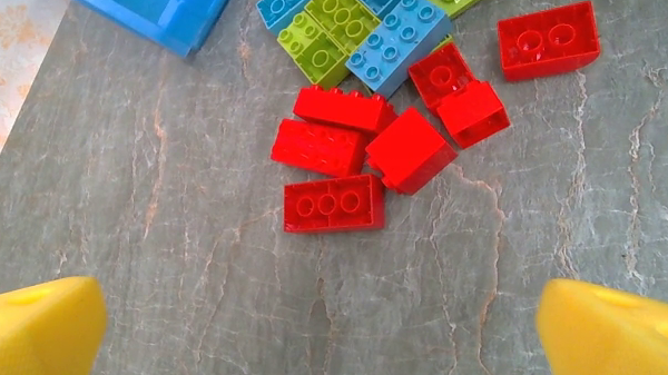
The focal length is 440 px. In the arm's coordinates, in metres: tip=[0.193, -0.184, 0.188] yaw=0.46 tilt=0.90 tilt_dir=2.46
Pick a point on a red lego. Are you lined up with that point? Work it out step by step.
Red lego: pixel (556, 40)
Going straight down, the gripper lands at: (474, 294)
Offset right in the image ≈ 0.064 m
Offset up in the image ≈ 0.134 m
Image right, in the arm's axes = (cos(yaw), sin(yaw)) = (cos(0.46), sin(0.46)) = (0.896, 0.444)
Image up, in the arm's axes = (-sin(yaw), cos(yaw)) = (-0.444, 0.896)
Move = offset right × image right + offset up × image up = 0.064 × (0.896, 0.444) + 0.134 × (-0.444, 0.896) = (-0.002, 0.148) m
Goal = tip + move = (0.193, -0.184) + (-0.002, 0.148) = (0.191, -0.036) m
Length of the move = √((-0.002)² + 0.148²) = 0.148 m
Lined up (within 0.02 m)? 0.148 ≥ 0.02, so no
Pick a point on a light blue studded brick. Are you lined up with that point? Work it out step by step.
Light blue studded brick: pixel (410, 33)
Going straight down, the gripper lands at: (474, 294)
Offset right in the image ≈ -0.013 m
Offset up in the image ≈ 0.150 m
Image right, in the arm's axes = (cos(yaw), sin(yaw)) = (cos(0.46), sin(0.46)) = (0.896, 0.444)
Image up, in the arm's axes = (-sin(yaw), cos(yaw)) = (-0.444, 0.896)
Move = offset right × image right + offset up × image up = -0.013 × (0.896, 0.444) + 0.150 × (-0.444, 0.896) = (-0.078, 0.129) m
Goal = tip + move = (0.193, -0.184) + (-0.078, 0.129) = (0.115, -0.055) m
Length of the move = √((-0.078)² + 0.129²) = 0.151 m
Lined up (within 0.02 m)? 0.151 ≥ 0.02, so no
